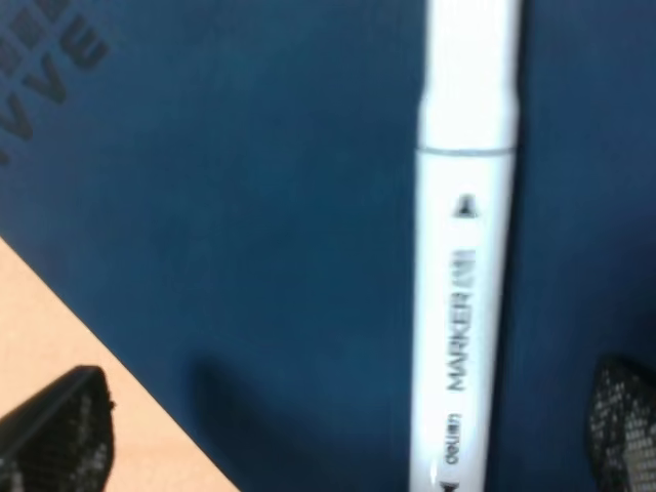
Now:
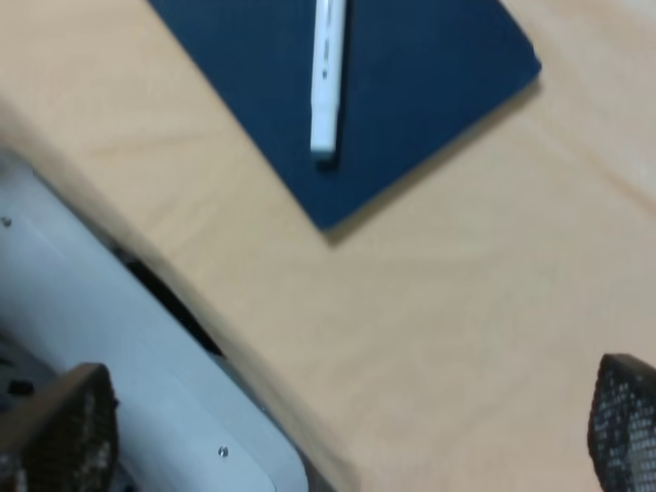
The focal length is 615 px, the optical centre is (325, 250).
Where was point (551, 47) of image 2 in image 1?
out of view
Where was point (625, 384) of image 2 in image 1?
on the gripper
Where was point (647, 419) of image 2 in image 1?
on the gripper
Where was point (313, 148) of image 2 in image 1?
out of view
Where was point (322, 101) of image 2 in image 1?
out of view
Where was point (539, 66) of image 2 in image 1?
out of view
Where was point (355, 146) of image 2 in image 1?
out of view
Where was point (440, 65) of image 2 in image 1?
out of view
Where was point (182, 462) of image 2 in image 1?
out of view
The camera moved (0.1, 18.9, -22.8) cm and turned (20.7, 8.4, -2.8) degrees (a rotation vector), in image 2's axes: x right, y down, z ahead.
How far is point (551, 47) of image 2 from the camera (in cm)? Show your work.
In image 1: out of view, so can't triangulate
Depth ≈ 35.5 cm
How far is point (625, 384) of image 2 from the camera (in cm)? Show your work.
In image 1: it moves with the camera, so can't triangulate
Depth ≈ 10.6 cm
